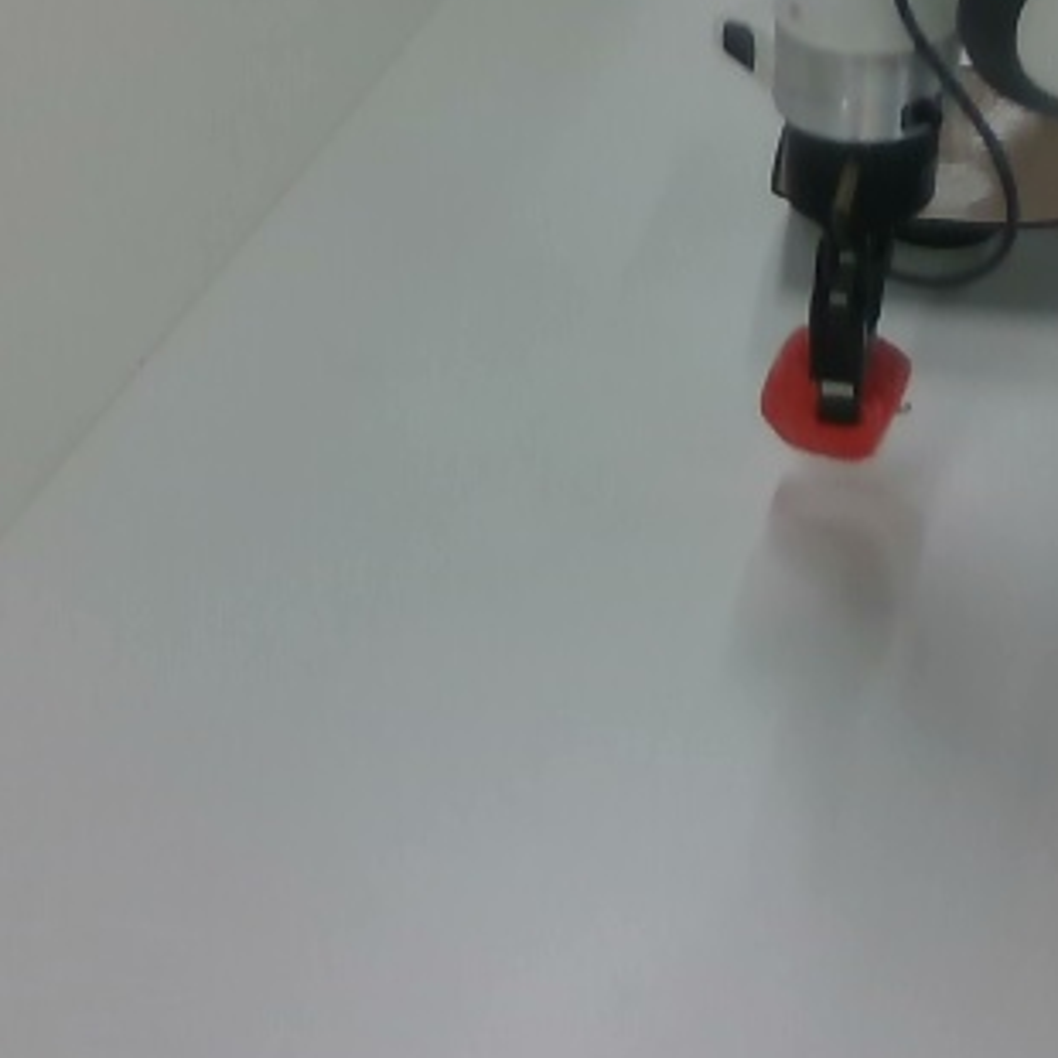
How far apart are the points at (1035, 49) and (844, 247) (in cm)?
19.8
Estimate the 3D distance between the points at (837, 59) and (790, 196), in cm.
9.7
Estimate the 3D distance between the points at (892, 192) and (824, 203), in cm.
3.3
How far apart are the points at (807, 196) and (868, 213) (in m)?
0.03
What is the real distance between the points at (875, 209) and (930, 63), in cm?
8.1
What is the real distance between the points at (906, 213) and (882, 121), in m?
0.06
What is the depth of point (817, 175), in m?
1.01
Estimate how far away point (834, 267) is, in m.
1.03
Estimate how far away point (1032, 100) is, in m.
0.87
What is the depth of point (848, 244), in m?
1.02
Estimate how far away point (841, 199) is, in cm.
100.8
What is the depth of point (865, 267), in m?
1.03
